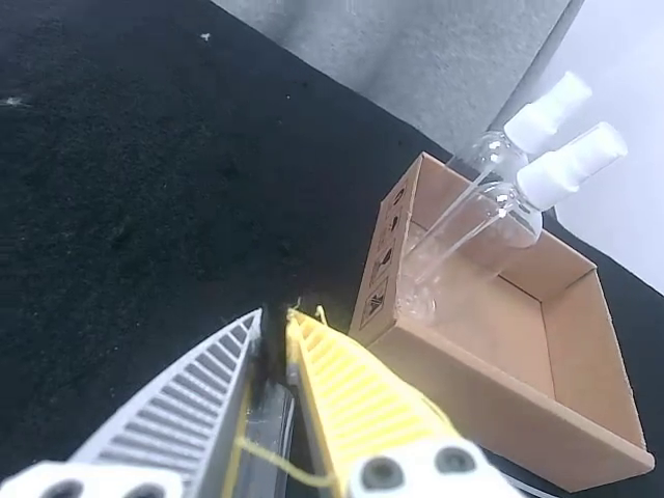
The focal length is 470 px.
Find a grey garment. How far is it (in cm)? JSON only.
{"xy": [441, 62], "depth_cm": 56.0}
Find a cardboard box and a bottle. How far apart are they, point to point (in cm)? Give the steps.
Cardboard box: pixel (556, 372), depth ≈ 32.6 cm
Bottle: pixel (485, 232), depth ≈ 24.4 cm
Difference across the image ≈ 12.2 cm
Depth difference = 32.6 - 24.4 = 8.2 cm
Total distance = √(difference across the image² + depth difference²) = √(12.2² + 8.2²) = 14.7 cm
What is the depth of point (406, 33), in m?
0.546
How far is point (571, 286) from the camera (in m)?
0.359
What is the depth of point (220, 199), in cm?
28.8
